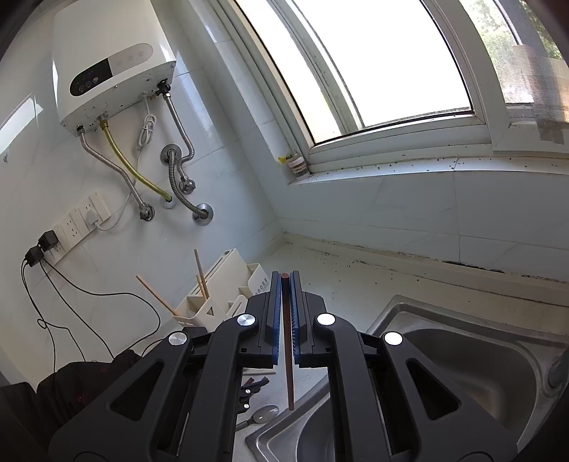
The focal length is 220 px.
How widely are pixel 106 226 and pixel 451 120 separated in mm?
823

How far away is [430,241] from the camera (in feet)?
1.10

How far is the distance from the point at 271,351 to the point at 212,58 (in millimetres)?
727

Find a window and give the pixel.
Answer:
[356, 71]

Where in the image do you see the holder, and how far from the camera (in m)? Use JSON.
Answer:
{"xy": [210, 306], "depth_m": 0.339}

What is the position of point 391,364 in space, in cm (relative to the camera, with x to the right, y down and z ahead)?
(3.3, 4.2, 5.0)

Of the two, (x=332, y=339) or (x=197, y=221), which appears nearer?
(x=332, y=339)

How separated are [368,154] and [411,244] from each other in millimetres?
207

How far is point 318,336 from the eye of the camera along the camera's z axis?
0.07m

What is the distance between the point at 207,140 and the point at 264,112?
7.89 inches

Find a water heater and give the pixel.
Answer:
(110, 60)

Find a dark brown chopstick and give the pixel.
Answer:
(289,373)

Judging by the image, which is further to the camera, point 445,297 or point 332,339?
point 445,297

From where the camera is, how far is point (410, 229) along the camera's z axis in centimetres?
36.0

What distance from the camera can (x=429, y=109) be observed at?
12.10 inches

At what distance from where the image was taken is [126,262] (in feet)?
1.69

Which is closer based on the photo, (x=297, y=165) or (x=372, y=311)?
(x=372, y=311)

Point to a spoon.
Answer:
[263, 414]

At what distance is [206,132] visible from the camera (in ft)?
2.00

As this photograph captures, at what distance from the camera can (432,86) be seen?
27.0cm

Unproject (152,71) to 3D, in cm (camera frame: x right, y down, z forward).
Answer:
(-32.7, -38.4, 37.2)

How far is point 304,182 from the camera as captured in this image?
54.8cm
